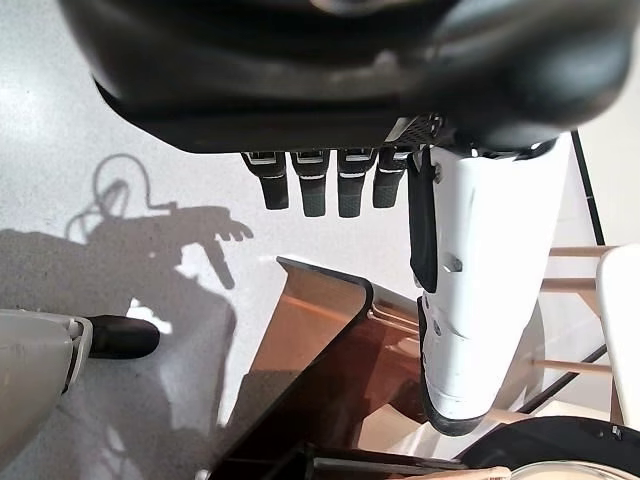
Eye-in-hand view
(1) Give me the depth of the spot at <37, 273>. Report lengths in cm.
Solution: ~42.5 centimeters.
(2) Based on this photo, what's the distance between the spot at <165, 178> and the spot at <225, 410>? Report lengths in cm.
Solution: ~38.1 centimeters.
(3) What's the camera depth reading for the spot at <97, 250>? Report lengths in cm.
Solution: ~46.0 centimeters.
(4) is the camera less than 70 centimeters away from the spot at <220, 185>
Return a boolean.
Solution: True
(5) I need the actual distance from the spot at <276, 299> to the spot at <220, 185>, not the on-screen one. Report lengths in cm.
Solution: ~21.9 centimeters.
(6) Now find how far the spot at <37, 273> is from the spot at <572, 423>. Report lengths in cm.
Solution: ~76.3 centimeters.
